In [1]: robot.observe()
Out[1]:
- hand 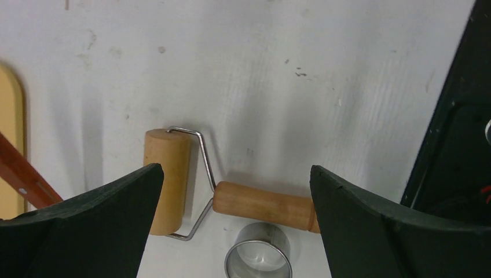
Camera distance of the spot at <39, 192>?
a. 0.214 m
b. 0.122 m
a

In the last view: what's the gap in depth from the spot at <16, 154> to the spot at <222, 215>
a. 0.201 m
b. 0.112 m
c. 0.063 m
c

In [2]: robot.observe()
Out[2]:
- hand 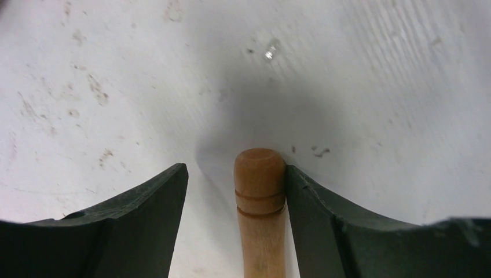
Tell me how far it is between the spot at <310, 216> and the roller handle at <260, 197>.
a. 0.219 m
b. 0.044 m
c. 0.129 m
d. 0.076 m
b

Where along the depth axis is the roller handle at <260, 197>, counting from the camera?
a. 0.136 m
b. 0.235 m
a

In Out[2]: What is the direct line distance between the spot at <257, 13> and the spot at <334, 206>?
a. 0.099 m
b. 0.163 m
a

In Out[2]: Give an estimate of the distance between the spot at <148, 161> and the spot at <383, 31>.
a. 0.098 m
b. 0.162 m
b

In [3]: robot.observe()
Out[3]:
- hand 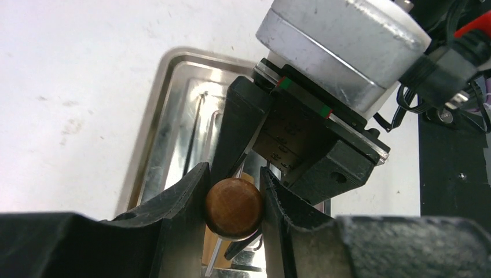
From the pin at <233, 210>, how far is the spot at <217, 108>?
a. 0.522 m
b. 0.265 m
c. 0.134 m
b

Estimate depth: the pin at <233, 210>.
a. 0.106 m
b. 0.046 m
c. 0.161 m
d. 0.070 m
a

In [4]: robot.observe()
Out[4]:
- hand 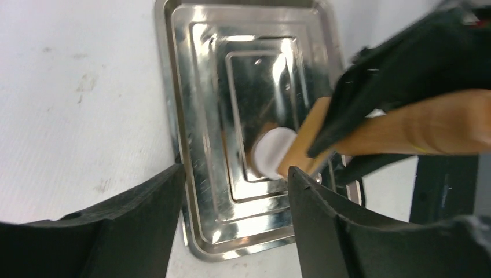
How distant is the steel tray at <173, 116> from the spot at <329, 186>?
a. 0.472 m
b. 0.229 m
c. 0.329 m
b

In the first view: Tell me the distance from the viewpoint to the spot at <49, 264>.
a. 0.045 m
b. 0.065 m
b

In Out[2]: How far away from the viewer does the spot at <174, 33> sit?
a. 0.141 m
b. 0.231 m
a

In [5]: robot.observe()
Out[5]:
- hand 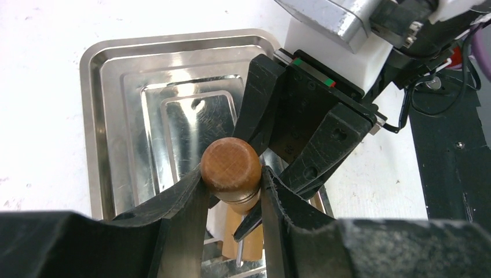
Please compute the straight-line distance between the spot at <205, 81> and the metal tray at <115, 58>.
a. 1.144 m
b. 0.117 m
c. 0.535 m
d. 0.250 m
b

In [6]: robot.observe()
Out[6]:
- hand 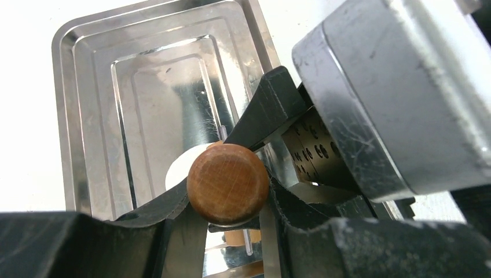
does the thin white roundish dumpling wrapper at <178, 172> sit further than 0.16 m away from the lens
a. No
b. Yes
b

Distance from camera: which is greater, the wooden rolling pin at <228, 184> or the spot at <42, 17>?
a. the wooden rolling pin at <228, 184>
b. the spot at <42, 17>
b

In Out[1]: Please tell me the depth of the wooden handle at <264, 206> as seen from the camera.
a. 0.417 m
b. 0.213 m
b

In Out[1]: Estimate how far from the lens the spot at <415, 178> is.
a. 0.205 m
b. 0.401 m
a

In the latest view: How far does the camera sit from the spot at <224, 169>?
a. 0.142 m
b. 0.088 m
b

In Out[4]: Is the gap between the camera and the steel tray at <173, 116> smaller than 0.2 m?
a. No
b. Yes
a

